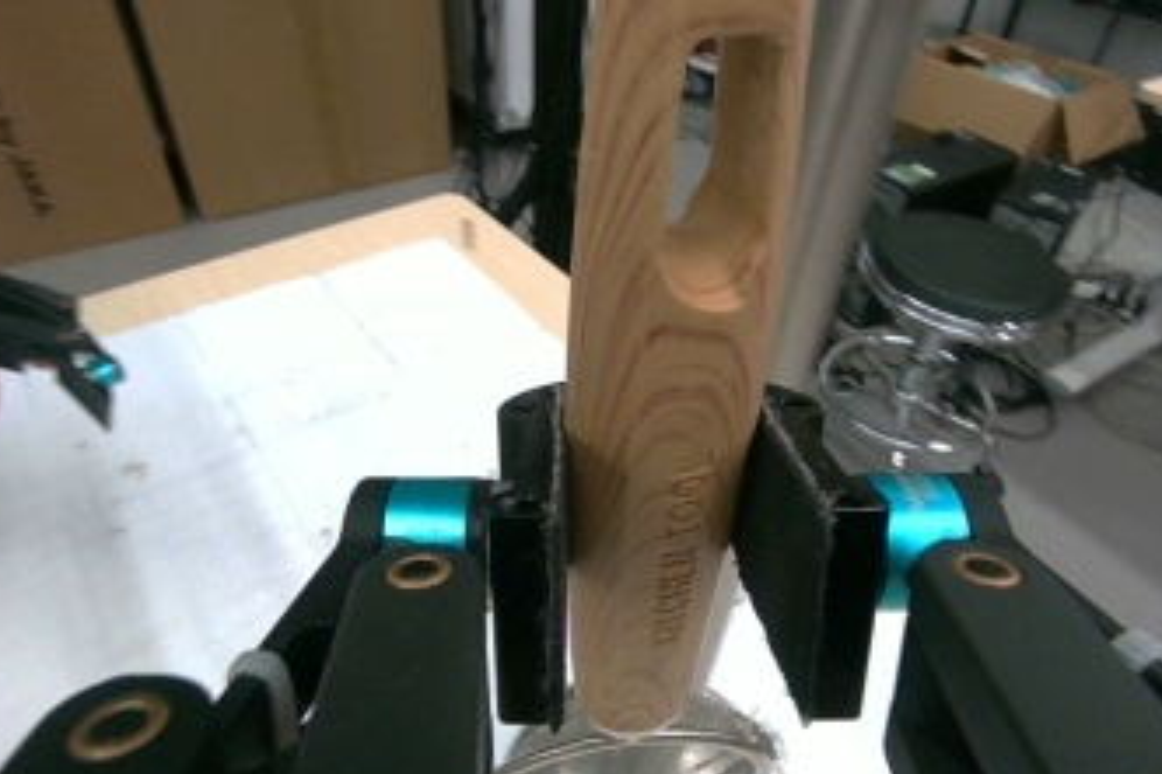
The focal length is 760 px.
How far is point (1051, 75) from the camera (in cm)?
234.9
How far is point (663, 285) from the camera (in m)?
0.078
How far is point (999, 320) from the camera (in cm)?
113.0
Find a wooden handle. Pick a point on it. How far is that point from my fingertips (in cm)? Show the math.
Where the fingertips would meet: pixel (635, 463), depth ≈ 11.2 cm
Wooden handle: pixel (673, 302), depth ≈ 7.9 cm
Forward = object depth − fingertip depth = 7.9 − 11.2 = -3.3 cm
Right of the fingertips ≈ 0.1 cm
Down from the fingertips ≈ -1.9 cm
Straight-line distance = √(forward² + right² + down²) = √((-3.3)² + 0.1² + (-1.9)²) = 3.8 cm
